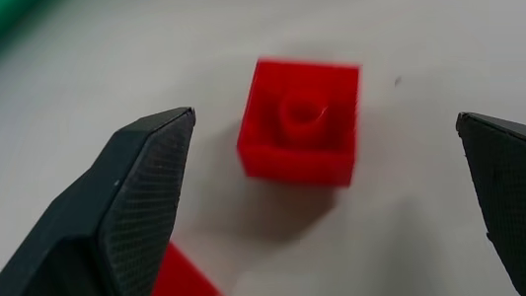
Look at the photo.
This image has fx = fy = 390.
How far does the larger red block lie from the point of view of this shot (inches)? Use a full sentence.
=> The z-distance from the camera to the larger red block is 4.7 in.
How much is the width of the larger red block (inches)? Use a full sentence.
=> The larger red block has a width of 1.3 in.
